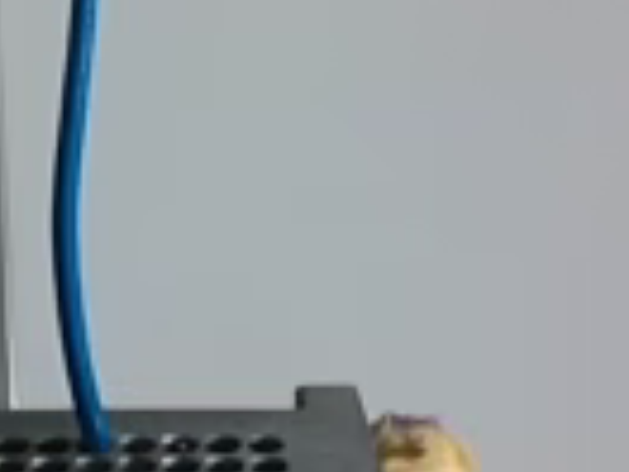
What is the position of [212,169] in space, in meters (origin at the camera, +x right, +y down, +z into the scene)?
(-0.029, -0.019, 0.408)

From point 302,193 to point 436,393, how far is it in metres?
0.072

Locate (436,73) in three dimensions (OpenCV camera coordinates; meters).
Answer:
(0.035, -0.048, 0.432)

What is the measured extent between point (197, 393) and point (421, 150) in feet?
0.320

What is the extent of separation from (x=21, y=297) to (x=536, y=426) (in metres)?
0.158

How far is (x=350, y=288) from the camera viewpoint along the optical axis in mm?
419

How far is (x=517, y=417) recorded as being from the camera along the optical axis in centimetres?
43.7

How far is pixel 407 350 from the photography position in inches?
16.74

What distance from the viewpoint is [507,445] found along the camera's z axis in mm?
437

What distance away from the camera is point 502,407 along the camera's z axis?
43.5 cm

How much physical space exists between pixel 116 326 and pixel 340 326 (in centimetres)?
6.6

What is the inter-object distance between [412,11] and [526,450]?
0.441ft

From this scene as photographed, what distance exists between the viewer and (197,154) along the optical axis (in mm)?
408

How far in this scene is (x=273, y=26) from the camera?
0.416 meters

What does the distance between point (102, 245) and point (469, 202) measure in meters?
0.110

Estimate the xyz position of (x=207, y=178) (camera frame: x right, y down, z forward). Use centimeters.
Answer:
(-3.0, -1.6, 40.8)

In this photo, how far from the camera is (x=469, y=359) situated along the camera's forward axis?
1.414ft

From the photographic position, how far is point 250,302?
1.343 ft
